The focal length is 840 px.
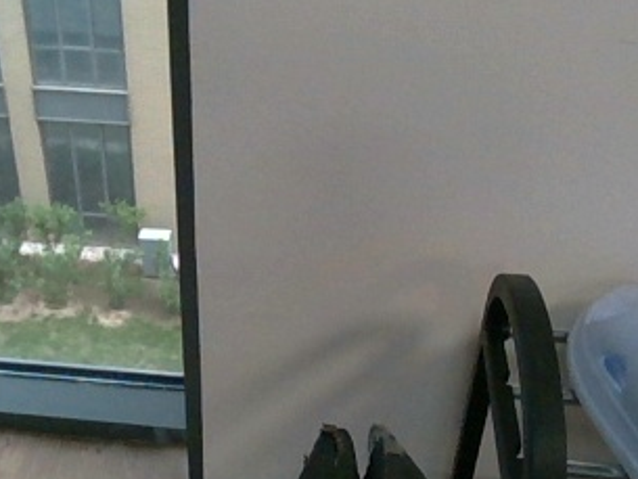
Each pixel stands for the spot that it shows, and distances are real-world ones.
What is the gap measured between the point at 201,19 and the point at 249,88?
0.158 feet

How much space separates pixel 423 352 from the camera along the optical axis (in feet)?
1.906

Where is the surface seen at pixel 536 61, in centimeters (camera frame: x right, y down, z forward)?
(12.3, -10.1, 48.6)

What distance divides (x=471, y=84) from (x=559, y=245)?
0.125 metres

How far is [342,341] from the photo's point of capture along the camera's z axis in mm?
577

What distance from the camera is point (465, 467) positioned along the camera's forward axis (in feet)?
2.001

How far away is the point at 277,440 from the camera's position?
0.624 m

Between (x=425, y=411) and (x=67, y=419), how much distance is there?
25.18 inches

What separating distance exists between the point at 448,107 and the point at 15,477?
0.780 meters

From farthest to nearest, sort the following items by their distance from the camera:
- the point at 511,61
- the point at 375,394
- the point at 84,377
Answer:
1. the point at 84,377
2. the point at 375,394
3. the point at 511,61

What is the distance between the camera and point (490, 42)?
480 mm

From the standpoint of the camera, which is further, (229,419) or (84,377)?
(84,377)

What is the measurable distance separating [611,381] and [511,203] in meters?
0.127

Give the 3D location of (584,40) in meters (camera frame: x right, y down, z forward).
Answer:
(0.148, -0.111, 0.479)

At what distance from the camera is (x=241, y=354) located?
58.2 centimetres

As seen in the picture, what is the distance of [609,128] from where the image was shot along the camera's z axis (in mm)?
505

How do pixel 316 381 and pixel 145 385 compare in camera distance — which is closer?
pixel 316 381

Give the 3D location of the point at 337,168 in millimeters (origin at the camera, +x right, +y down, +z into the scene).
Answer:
(11, -43, 517)

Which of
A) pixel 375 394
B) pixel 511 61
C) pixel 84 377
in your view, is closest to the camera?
pixel 511 61

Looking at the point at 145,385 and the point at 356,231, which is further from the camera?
the point at 145,385

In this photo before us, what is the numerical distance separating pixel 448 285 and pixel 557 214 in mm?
82

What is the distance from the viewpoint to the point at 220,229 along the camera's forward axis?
53.4cm

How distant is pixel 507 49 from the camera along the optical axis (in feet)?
1.581
